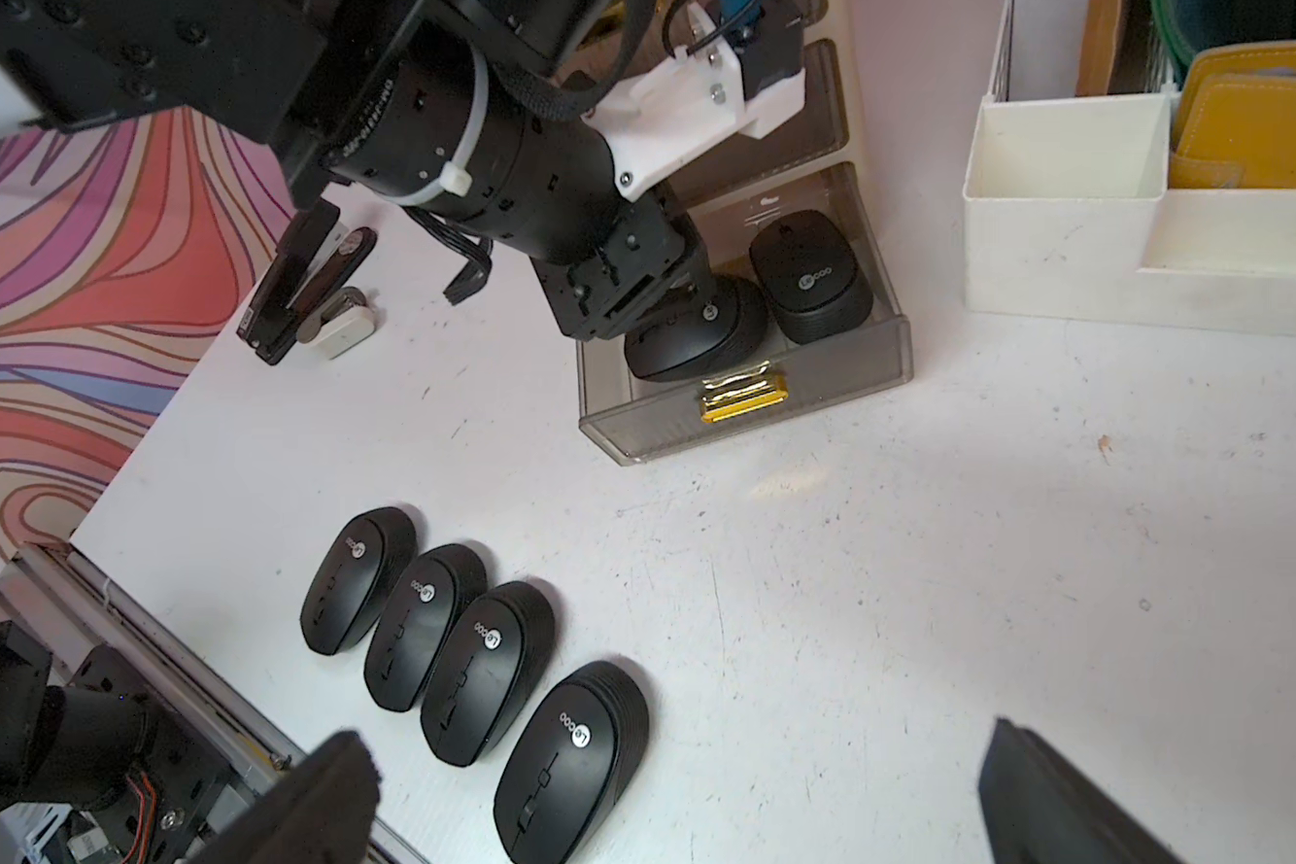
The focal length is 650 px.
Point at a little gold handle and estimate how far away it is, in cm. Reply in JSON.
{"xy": [741, 400], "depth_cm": 38.3}
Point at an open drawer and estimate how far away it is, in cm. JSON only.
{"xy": [664, 423], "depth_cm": 39.3}
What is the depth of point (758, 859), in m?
0.308
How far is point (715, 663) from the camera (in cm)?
35.8
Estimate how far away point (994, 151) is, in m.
0.368
